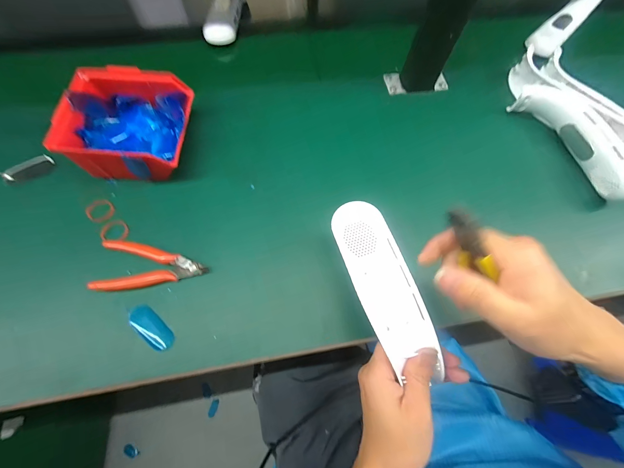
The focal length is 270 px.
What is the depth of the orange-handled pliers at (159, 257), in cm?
30.6
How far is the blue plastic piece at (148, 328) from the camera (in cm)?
29.6
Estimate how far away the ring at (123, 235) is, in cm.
32.4
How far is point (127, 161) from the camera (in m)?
0.312
